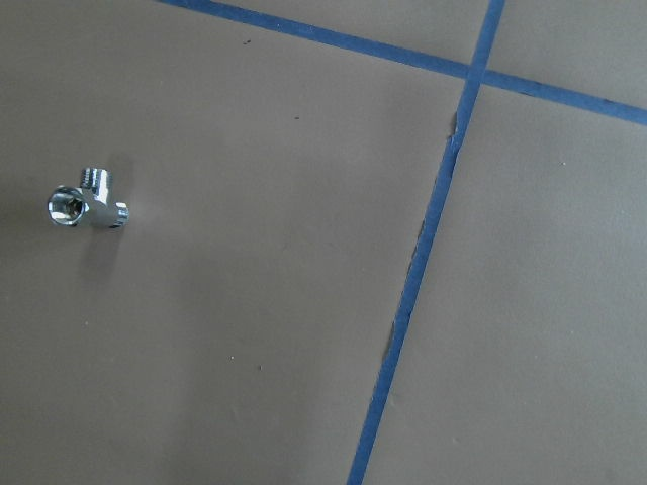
**Question:** Compute the norm of the vector from point column 156, row 393 to point column 344, row 76. Report lengths in centimeters.
**Answer:** Estimated: 26.3 centimetres.

**Question:** What depth would a depth sensor at the camera report for point column 156, row 393, in centimeters?
**Answer:** Somewhere near 33.6 centimetres.

**Question:** distance from camera to point column 309, row 32, in centimeters?
**Answer:** It's 33.0 centimetres away.

**Question:** How far away does point column 613, row 33 sit from the point where this was shot, in centimeters?
**Answer:** I'd say 31.3 centimetres.

**Question:** Point column 197, row 59 is how far from the camera, in centimeters?
**Answer:** Roughly 33.6 centimetres.

**Question:** Point column 243, row 326 — depth, in centimeters?
**Answer:** That's 33.2 centimetres.

